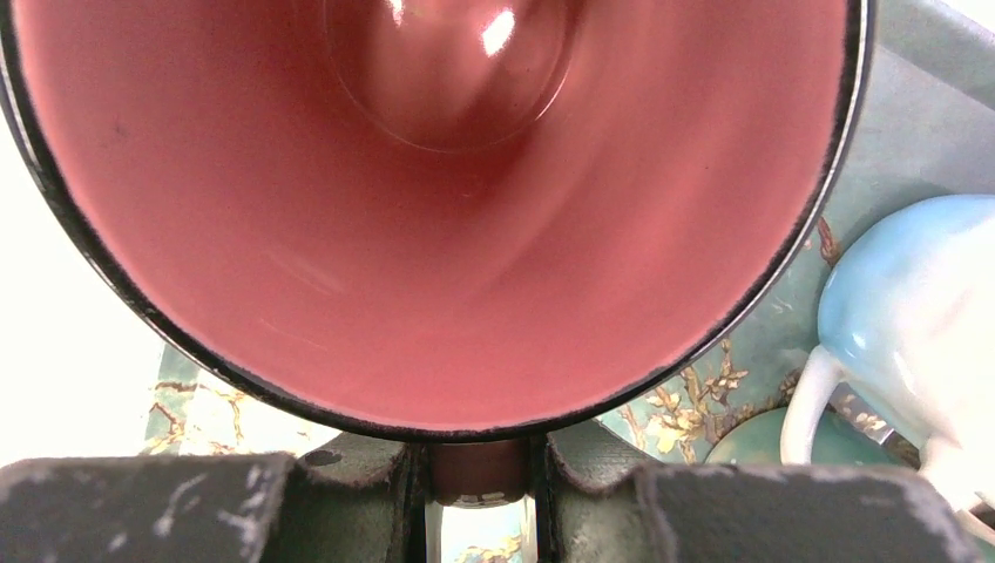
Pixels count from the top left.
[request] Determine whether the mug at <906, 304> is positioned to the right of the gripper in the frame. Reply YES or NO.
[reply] YES.
